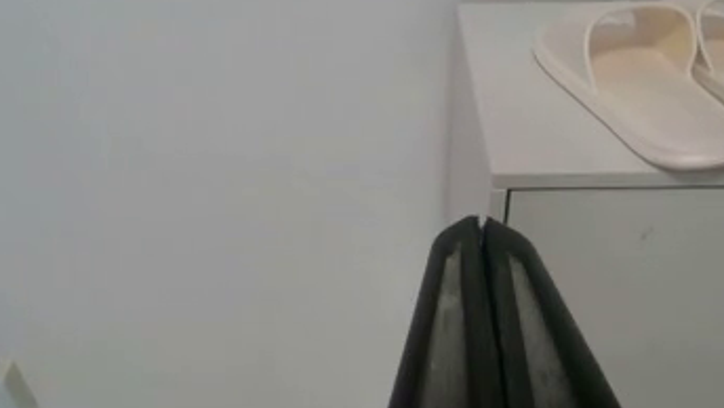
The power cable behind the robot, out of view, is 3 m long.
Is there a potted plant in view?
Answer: No, there is no potted plant in view.
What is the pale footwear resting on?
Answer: The pale footwear is on top of the white cabinet.
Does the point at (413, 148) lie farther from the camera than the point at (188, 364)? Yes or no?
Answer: No.
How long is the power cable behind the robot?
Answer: The power cable behind the robot is 3 m long.
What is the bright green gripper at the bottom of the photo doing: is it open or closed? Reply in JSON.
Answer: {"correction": "The gripper is black and grey, not bright green.", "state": "closed"}
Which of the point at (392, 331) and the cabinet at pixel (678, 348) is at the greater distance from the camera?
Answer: The point at (392, 331).
